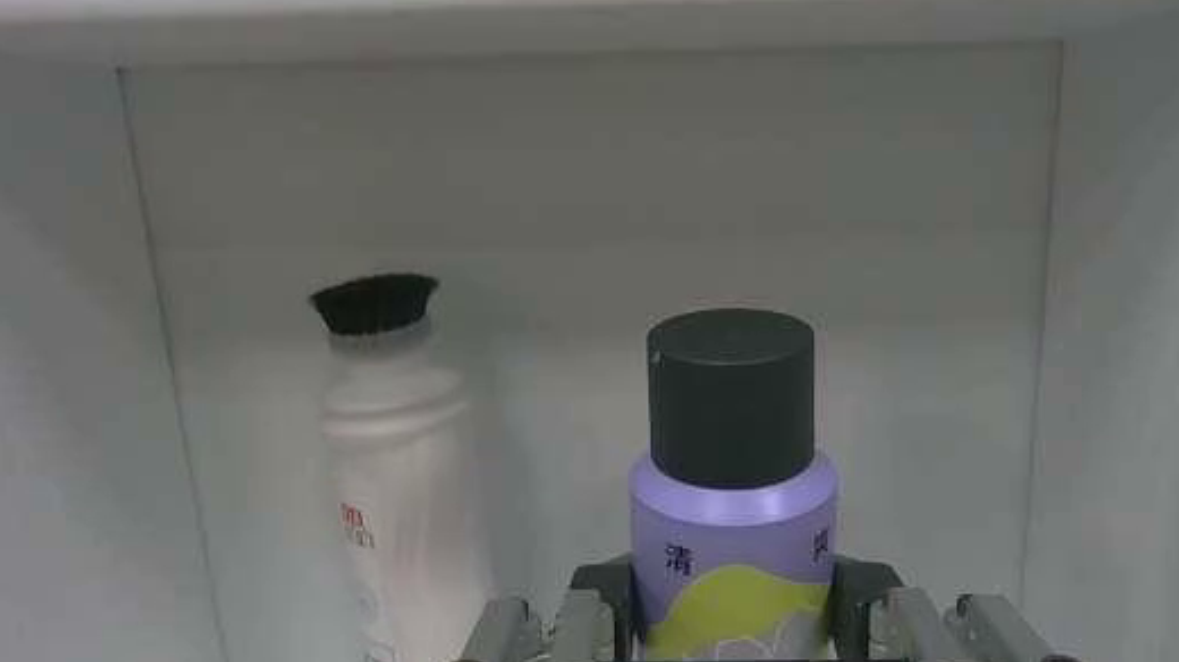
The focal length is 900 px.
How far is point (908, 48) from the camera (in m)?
0.243
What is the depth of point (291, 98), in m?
0.247
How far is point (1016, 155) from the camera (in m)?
0.253
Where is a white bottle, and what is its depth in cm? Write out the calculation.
Location: (397, 411)
Edges: (345, 537), (479, 516)
Span in pixels = √((479 - 345)² + (537 - 516)²) = 136 px
Actual span ≈ 3.4 cm
Depth = focal length · actual span / span in pixels = 900 · 3.4 / 136 = 22.5 cm
